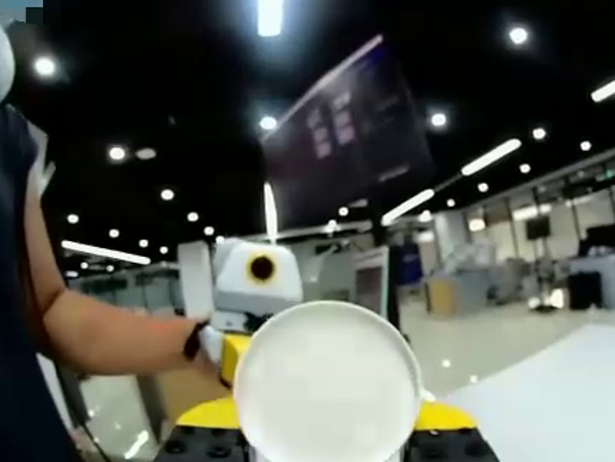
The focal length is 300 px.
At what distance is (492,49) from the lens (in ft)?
6.713

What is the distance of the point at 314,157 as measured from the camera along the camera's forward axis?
2.663ft

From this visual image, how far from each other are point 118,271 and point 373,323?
23.232 ft

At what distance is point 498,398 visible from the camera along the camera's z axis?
0.522 meters

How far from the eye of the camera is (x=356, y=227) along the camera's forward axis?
18.745 ft

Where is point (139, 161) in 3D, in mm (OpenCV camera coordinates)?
(-2073, -913, 3298)

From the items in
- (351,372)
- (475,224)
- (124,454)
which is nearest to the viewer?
(351,372)

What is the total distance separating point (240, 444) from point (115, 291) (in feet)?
23.223

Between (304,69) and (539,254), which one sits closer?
(304,69)

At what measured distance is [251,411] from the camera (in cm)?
7.3

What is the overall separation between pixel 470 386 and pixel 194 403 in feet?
6.032

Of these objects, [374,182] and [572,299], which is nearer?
[374,182]

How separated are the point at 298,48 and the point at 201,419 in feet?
8.278

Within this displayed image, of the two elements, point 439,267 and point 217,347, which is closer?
point 217,347

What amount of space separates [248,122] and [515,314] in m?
4.683

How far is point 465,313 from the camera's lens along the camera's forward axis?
4700 mm

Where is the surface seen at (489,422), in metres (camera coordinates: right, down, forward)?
(0.367, 0.375, 0.438)

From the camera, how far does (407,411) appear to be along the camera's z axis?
0.238ft

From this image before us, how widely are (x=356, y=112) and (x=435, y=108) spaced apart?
9.995 feet

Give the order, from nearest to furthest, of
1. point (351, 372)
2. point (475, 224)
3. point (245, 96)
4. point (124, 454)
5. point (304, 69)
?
1. point (351, 372)
2. point (124, 454)
3. point (304, 69)
4. point (245, 96)
5. point (475, 224)

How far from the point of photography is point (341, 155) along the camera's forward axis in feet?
2.385

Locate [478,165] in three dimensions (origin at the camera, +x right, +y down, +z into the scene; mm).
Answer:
(2781, -1155, 4383)

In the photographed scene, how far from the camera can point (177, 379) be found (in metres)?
1.757
